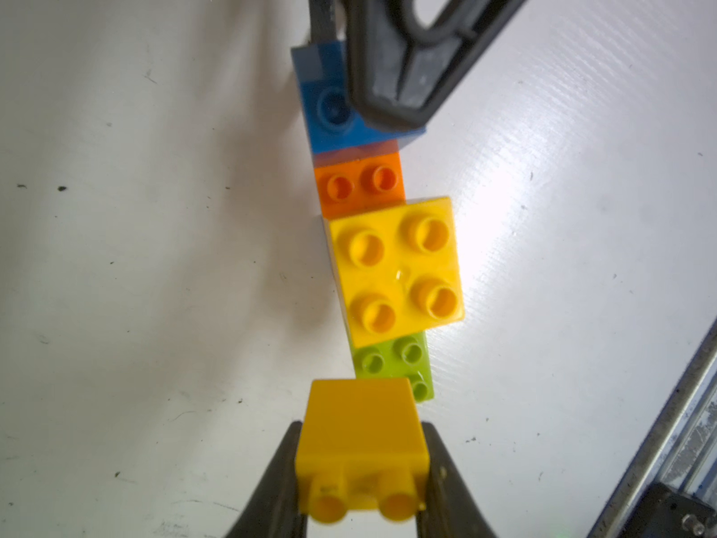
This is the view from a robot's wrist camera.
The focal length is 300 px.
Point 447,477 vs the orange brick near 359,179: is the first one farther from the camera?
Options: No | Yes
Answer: No
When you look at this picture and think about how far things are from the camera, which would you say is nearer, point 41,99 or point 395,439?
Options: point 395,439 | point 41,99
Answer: point 395,439
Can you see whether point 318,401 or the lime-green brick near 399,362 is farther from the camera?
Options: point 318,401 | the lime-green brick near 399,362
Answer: the lime-green brick near 399,362
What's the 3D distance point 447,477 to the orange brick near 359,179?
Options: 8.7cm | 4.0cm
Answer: 8.7cm
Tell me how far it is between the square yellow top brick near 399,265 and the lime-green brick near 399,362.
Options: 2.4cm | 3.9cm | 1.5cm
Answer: 3.9cm
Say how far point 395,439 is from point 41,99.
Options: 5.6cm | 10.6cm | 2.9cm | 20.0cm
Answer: 20.0cm
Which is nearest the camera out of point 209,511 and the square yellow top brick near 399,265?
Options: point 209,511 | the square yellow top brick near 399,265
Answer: the square yellow top brick near 399,265
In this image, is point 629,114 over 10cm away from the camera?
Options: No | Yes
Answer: Yes
